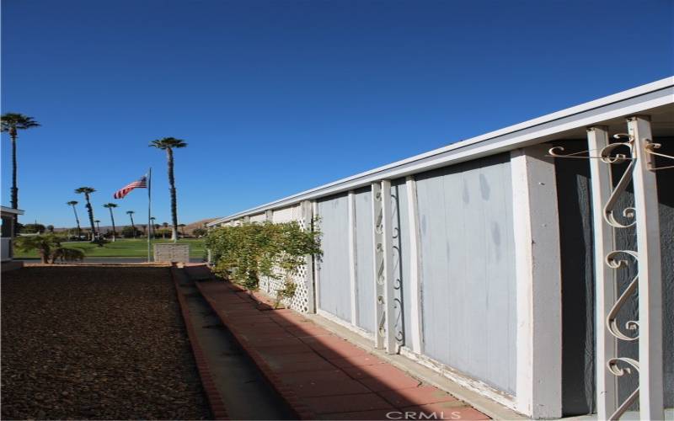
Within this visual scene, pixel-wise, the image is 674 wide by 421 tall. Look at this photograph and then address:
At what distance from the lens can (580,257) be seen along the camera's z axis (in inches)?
164

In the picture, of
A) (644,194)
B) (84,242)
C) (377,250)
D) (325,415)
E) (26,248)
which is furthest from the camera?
(84,242)

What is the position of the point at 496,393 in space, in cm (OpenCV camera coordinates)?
(131, 151, 450)

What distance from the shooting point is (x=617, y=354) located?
4.06m

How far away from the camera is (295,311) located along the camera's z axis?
1080 centimetres

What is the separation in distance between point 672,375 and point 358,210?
14.8 ft

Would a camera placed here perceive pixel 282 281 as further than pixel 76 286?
No

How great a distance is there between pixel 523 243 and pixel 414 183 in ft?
6.89

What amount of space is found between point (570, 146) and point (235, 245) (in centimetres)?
1078

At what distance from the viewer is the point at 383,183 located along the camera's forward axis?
6629 mm

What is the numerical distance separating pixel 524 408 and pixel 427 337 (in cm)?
177

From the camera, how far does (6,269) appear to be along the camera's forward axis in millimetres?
20953

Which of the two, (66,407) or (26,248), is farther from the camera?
(26,248)

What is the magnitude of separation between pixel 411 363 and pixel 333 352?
124 centimetres

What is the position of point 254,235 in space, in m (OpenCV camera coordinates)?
(-1.80, 0.54, 11.88)

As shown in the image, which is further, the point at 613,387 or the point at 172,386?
the point at 172,386

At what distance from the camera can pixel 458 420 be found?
418 centimetres

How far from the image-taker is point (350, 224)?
8.12 metres

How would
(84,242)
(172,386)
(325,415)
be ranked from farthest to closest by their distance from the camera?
(84,242)
(172,386)
(325,415)

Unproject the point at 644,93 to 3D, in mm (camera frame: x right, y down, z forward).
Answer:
(1582, -604, 2816)

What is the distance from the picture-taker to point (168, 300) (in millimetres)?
12508

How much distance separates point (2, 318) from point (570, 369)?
9136 millimetres

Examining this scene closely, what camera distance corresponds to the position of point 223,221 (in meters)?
23.8
